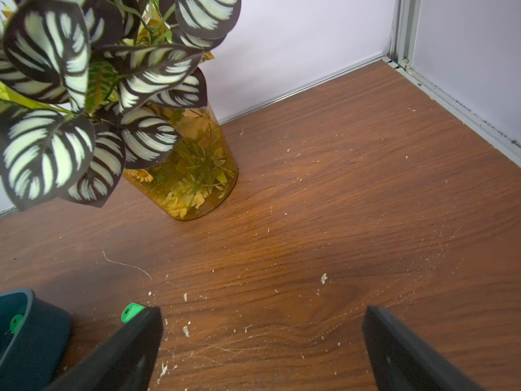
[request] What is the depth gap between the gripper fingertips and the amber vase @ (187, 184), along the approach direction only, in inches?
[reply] 8.7in.
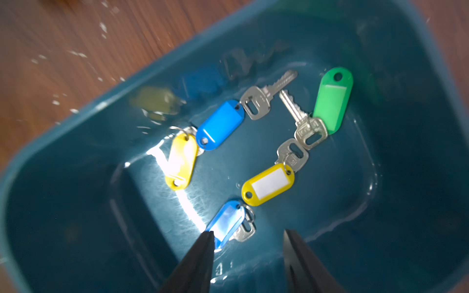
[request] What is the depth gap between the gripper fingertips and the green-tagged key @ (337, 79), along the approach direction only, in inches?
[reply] 3.0in.
